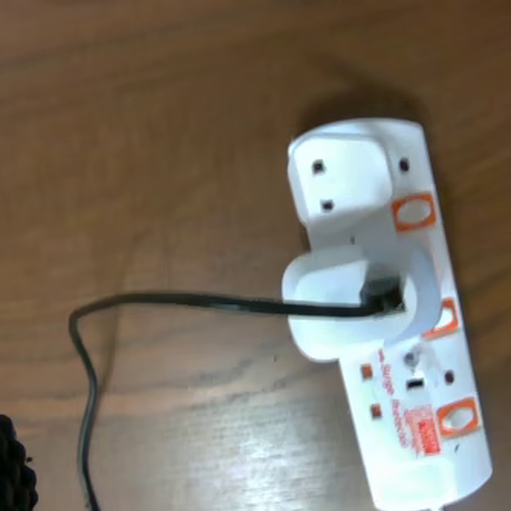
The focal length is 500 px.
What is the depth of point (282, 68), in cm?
26.3
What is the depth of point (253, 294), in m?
0.287
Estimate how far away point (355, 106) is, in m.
0.260
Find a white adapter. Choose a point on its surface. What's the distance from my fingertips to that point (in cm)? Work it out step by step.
Where the fingertips would meet: pixel (256, 455), depth ≈ 9.5 cm
White adapter: pixel (364, 196), depth ≈ 23.8 cm
Forward = object depth - fingertip depth = 23.8 - 9.5 = 14.3 cm
Right of the fingertips ≈ 5.2 cm
Down from the fingertips ≈ -7.1 cm
Distance = sqrt(forward^2 + right^2 + down^2) = sqrt(14.3^2 + 5.2^2 + (-7.1)^2) = 16.8 cm
